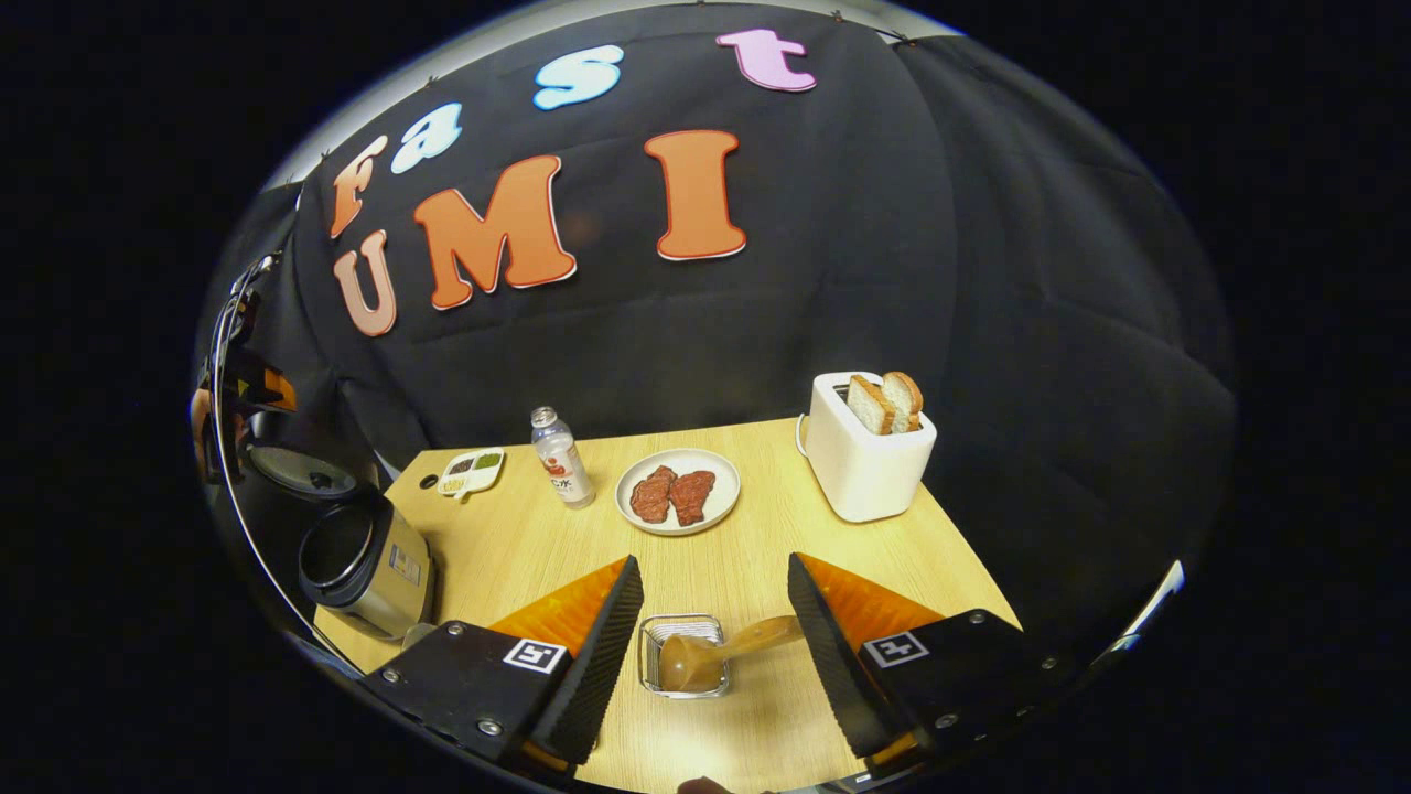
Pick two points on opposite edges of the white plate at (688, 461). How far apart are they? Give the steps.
True size ~ 19.5 cm
Edges: (615, 491), (738, 491)
Apparent size = 738 - 615 = 123 px
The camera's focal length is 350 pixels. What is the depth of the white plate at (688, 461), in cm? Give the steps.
Depth = focal length * true size / apparent size = 350 * 19.5 / 123 = 55.5 cm
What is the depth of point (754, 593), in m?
0.356
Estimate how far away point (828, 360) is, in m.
0.699
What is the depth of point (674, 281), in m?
0.601
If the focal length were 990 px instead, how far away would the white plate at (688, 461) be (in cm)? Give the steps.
Depth = focal length * true size / apparent size = 990 * 19.5 / 123 = 157.0 cm
